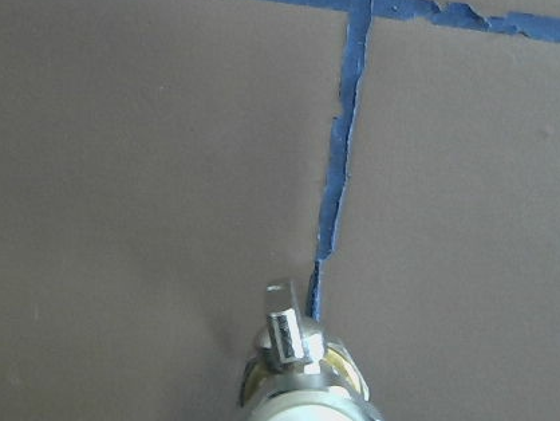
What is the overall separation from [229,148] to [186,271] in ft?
0.173

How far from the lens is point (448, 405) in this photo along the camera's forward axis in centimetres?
25.7

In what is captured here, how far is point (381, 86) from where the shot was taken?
252 mm

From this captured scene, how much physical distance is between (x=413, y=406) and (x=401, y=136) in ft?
0.359

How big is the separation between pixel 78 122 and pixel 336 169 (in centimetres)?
10.7

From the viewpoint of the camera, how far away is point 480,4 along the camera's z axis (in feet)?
0.826

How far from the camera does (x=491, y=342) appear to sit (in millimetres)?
257

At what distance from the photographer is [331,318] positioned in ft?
0.835

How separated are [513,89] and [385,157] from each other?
5.9cm

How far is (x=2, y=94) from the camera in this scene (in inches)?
9.80

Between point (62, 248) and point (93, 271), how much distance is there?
1.6cm

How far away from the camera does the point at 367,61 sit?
0.252 m

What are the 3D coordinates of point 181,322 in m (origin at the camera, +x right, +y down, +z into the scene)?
(-0.040, 0.045, 0.253)

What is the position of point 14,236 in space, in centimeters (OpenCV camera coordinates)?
(-10.8, 1.1, 25.1)

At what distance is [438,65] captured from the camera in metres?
0.252

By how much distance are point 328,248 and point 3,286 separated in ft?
0.434

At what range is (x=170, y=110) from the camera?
0.251 metres

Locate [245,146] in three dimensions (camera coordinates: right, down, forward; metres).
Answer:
(-0.014, -0.026, 0.252)
